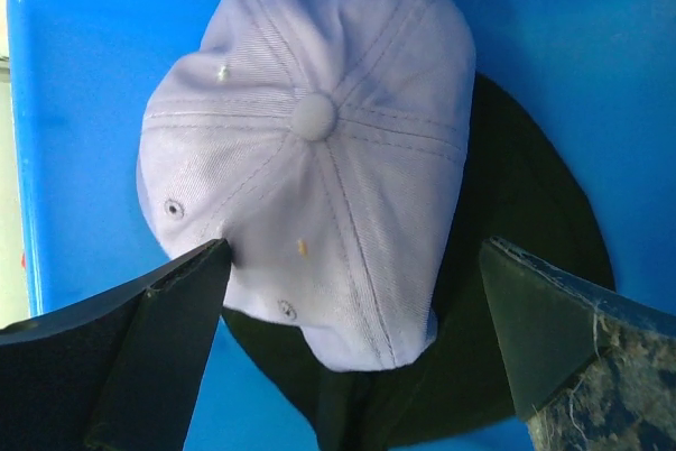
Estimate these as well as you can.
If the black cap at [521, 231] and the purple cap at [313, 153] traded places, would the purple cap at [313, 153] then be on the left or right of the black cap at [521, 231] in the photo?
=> right
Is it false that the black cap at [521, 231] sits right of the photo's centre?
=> no
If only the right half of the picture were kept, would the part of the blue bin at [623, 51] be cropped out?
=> no
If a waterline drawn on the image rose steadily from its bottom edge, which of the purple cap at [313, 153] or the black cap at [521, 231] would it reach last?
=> the purple cap
